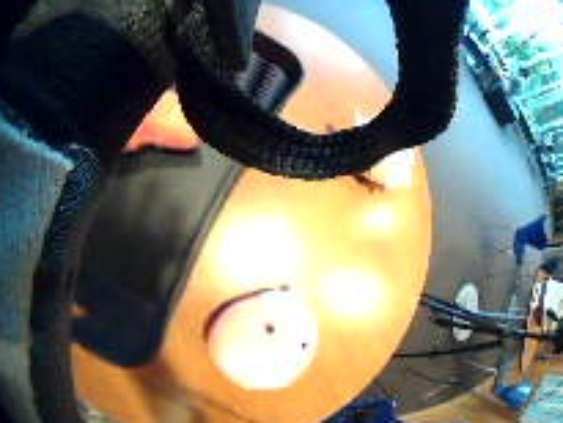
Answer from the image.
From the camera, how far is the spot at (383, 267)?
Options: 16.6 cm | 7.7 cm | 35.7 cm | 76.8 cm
35.7 cm
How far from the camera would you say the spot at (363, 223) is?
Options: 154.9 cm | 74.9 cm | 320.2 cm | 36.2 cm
36.2 cm
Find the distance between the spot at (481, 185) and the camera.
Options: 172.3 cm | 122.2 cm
172.3 cm
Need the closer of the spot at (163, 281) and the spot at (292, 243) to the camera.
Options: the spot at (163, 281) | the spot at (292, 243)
the spot at (163, 281)
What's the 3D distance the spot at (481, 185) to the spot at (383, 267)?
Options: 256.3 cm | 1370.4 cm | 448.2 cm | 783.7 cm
256.3 cm
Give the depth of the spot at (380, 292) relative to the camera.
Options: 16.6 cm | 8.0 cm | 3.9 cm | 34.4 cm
34.4 cm
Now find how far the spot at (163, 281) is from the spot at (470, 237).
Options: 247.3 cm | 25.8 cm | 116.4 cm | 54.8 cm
247.3 cm
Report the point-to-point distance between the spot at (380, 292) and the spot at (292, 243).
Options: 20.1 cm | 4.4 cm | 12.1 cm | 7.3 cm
20.1 cm
